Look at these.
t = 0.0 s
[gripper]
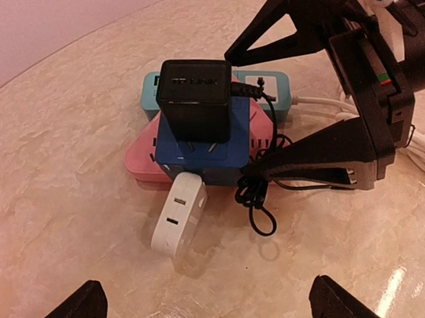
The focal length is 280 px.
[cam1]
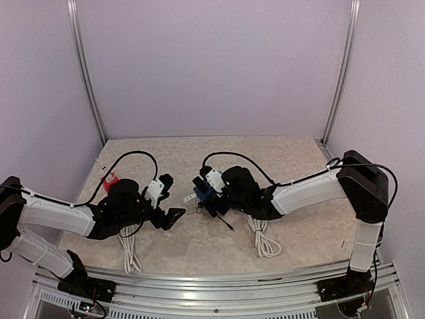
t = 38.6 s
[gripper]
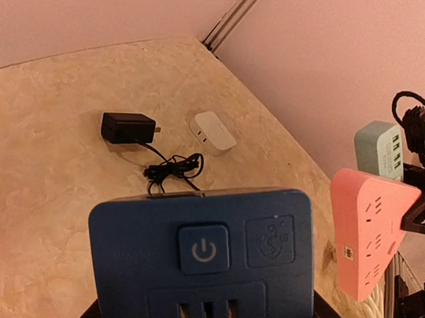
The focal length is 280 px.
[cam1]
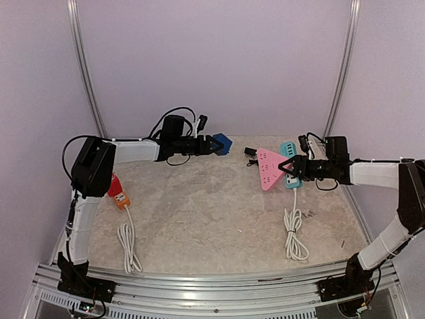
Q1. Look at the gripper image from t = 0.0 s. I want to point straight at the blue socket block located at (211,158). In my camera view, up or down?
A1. Up

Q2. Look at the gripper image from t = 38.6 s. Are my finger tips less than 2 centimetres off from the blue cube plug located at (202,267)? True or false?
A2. False

